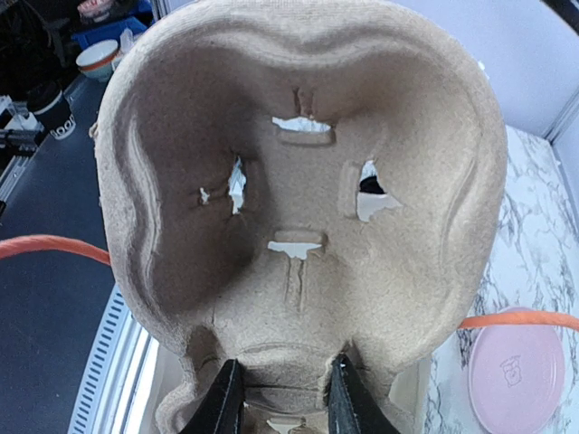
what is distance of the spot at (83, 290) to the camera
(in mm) About 399 millimetres
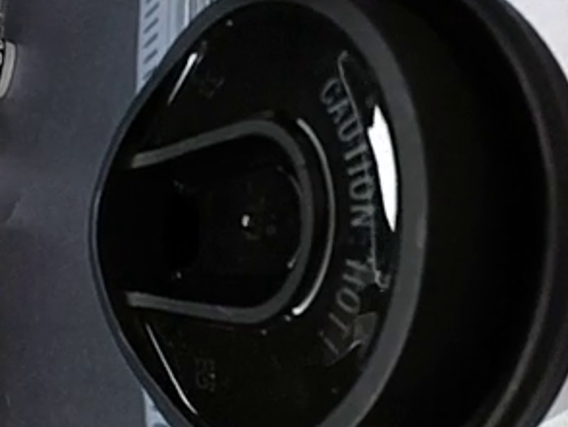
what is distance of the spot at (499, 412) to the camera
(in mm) About 70 millimetres
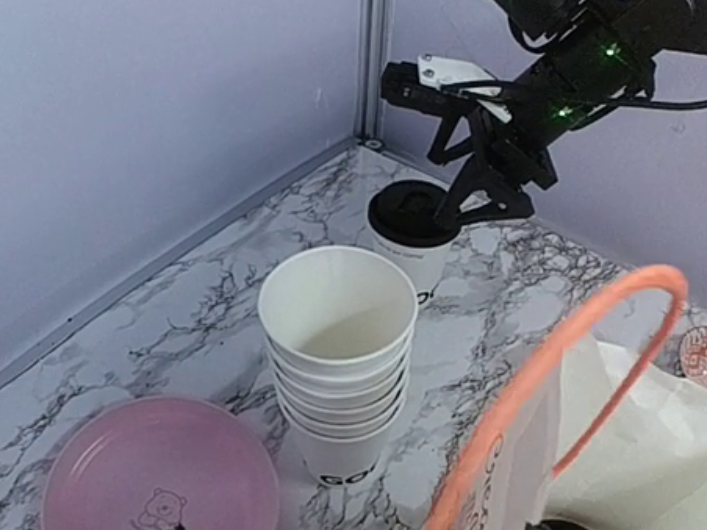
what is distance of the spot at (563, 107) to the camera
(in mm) About 354 millimetres
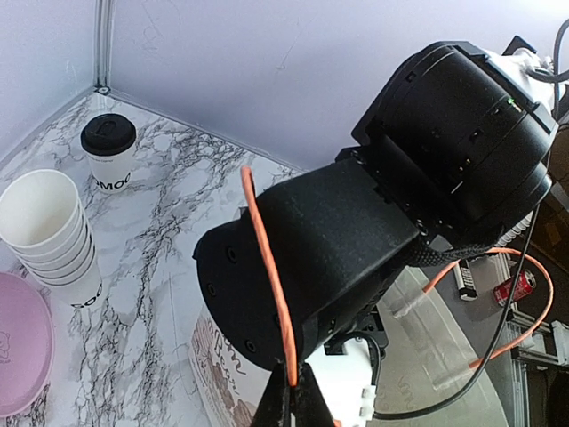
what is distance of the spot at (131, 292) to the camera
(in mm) About 377 millimetres
